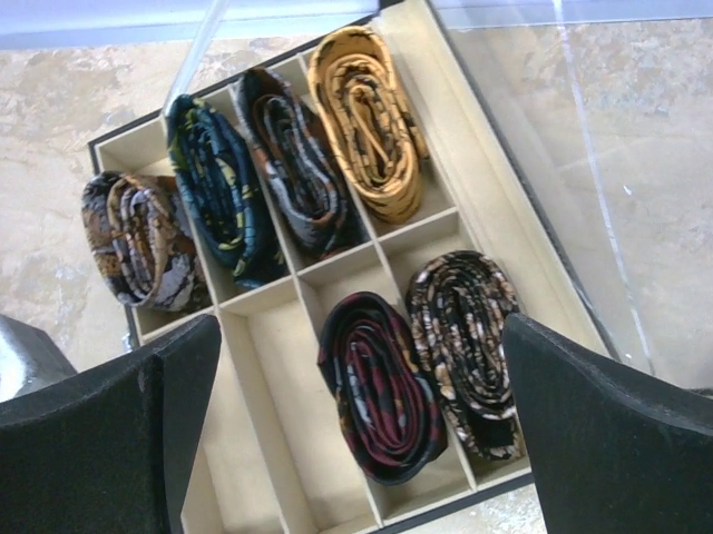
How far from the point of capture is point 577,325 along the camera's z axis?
0.960ft

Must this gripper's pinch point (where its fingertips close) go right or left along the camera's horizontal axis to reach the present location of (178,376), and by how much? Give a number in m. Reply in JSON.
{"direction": "left", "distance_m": 0.044}

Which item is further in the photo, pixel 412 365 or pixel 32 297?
pixel 32 297

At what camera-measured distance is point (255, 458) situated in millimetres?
338

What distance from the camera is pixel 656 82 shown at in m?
0.36

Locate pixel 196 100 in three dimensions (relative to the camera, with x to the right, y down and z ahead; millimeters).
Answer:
(-109, -113, 332)

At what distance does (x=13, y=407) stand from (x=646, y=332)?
348 mm

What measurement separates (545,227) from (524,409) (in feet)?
0.79

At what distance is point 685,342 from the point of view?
313 millimetres

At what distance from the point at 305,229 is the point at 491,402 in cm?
15.4

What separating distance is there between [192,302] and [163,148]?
137 mm

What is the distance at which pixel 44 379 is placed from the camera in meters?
0.17

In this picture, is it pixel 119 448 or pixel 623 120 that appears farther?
pixel 623 120

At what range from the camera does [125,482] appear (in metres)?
0.09

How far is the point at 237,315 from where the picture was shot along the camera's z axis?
351 mm

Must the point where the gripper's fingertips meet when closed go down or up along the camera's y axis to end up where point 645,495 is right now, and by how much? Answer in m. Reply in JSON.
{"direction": "down", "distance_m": 0.018}

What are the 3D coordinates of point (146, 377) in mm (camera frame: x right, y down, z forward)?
(-44, 23, 101)

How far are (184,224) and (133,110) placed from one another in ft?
0.59

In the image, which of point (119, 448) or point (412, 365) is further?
point (412, 365)

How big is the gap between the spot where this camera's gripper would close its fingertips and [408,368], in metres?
0.13

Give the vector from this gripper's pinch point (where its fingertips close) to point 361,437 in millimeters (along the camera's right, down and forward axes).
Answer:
(2, 81, 128)

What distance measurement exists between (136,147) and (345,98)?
0.18m

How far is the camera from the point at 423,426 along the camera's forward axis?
0.27 metres

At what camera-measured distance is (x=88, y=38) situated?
0.47m

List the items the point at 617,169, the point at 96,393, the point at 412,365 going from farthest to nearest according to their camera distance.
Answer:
1. the point at 617,169
2. the point at 412,365
3. the point at 96,393

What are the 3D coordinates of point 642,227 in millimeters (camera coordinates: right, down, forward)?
(202, -28, 337)

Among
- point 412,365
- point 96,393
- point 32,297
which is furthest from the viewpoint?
point 32,297
